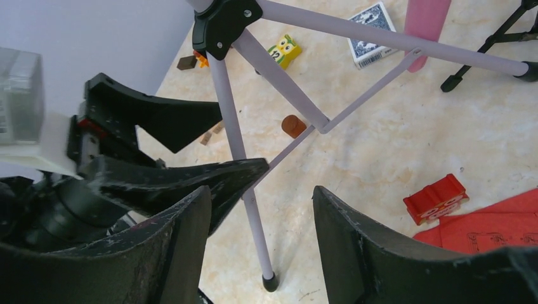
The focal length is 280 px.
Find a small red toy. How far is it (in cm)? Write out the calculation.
Pixel: (438, 199)
Opposite edges: (410, 214), (462, 186)
Apparent size = √((462 − 410)² + (214 − 186)²) = 59 px
Physical size ≈ 4.9 cm
Distance from the camera = focal length × physical size ÷ apparent size = 280 × 4.9 ÷ 59 = 23.3 cm
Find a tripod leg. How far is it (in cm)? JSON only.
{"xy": [219, 72], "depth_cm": 21.9}
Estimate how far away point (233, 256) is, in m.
0.424
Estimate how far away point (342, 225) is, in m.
0.094
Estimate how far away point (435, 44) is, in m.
0.247
